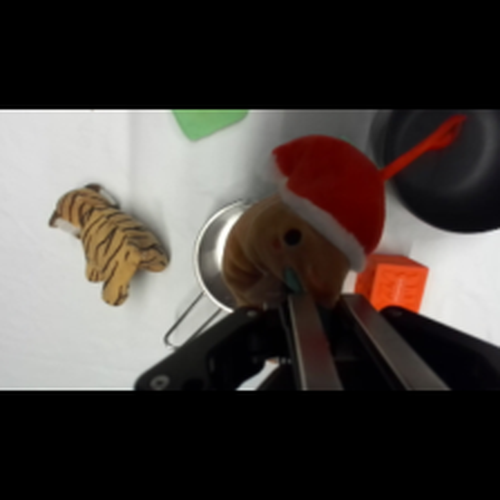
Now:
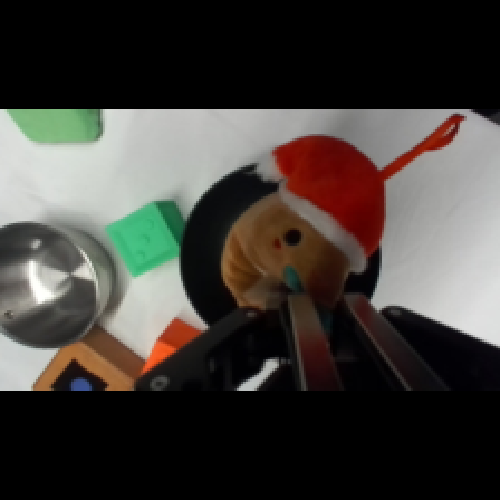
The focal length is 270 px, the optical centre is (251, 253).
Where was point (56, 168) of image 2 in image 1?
[216, 159]
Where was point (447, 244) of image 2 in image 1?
out of view
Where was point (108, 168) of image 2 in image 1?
[261, 139]
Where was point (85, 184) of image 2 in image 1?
[245, 162]
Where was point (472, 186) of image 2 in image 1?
out of view
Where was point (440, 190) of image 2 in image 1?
out of view
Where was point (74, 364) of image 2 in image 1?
hidden
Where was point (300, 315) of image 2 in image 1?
on the gripper
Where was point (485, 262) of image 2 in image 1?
out of view
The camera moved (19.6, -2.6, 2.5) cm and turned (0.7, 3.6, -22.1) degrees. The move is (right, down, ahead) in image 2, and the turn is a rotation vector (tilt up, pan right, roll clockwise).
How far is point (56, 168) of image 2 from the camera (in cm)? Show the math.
Match in image 1: (216, 159)
Lens distortion: small
With the camera's turn undone = (216, 159) rotated by (-0.7, -3.6, 22.1) degrees = (237, 153)
Parallax in x = 237 − 56 = 181 px
Pixels from centre = 237 − 251 = -14 px
Depth = (focal length × move right − pixels from centre × move ahead) ÷ parallax = (270 × 19.6 − (-14) × 2.5) ÷ 181 = (5292 − (-35)) ÷ 181 = 5327 ÷ 181 = 29.4 cm
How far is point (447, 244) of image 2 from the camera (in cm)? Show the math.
Match in image 1: out of view, so can't triangulate
Estimated depth ≈ 28.6 cm
